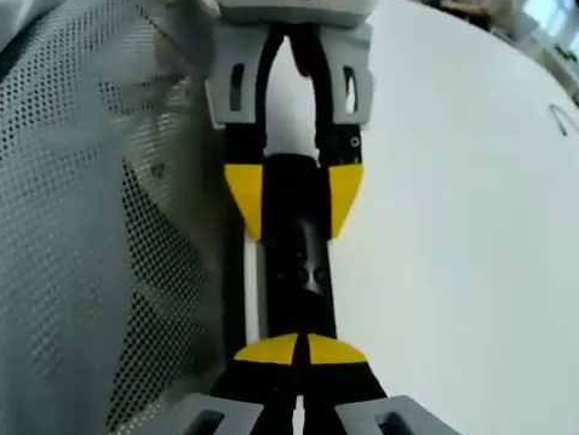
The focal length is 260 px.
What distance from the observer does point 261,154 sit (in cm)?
12.5

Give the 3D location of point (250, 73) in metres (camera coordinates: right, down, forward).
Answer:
(-0.021, -0.074, 0.116)

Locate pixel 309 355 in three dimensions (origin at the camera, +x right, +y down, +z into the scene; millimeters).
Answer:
(7, 52, 87)

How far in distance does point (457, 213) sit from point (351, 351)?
0.518 feet

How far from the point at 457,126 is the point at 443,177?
87mm

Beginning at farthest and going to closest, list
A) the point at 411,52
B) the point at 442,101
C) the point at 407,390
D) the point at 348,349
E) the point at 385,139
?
the point at 411,52 → the point at 442,101 → the point at 385,139 → the point at 407,390 → the point at 348,349

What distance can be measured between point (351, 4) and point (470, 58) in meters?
0.438

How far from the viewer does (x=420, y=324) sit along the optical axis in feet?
0.468

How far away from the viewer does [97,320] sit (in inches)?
4.08

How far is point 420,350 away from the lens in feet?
0.443

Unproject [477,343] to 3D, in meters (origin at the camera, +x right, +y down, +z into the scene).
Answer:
(0.137, 0.095, 0.135)

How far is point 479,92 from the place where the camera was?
0.268 metres

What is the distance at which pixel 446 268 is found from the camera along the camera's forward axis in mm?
159

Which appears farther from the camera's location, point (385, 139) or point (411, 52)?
point (411, 52)

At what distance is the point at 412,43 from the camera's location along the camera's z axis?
1.011ft

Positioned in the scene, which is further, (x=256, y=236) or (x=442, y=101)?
(x=442, y=101)

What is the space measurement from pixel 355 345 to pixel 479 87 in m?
0.395

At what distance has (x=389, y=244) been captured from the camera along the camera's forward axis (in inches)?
6.51

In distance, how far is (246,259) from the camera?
15.5 cm

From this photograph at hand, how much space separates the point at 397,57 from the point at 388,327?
1.074 ft

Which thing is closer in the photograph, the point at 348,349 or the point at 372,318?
the point at 348,349

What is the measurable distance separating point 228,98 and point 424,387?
0.209m

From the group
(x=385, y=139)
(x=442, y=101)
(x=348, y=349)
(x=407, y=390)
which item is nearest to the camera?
(x=348, y=349)
